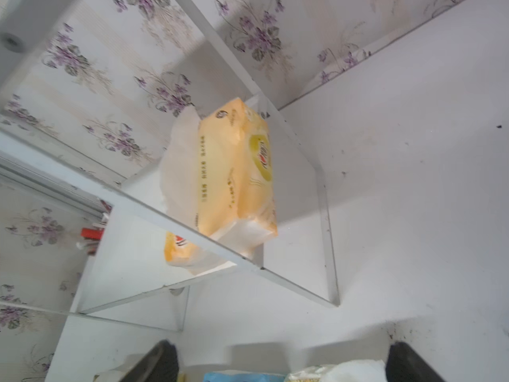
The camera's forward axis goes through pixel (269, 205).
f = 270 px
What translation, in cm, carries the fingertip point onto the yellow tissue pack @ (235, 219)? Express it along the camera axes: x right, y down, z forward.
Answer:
[-2.9, -4.1, 8.9]
